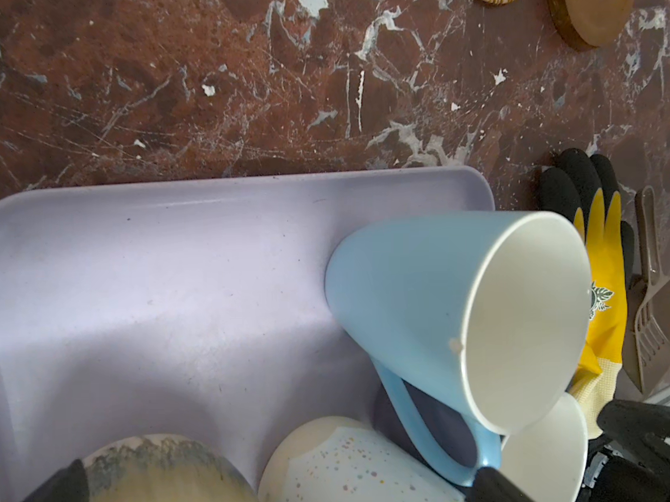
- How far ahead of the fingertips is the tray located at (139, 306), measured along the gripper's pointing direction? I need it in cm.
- About 10.0 cm.
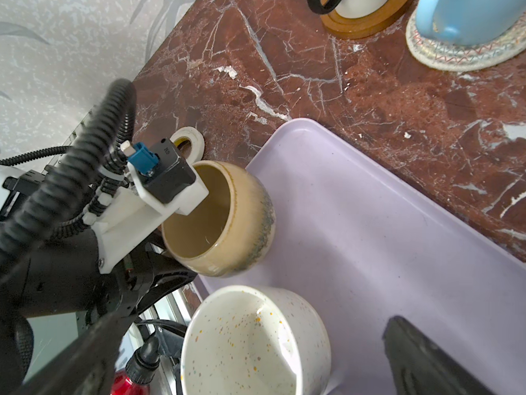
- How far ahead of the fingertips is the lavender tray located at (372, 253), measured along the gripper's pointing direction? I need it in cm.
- About 12.0 cm.
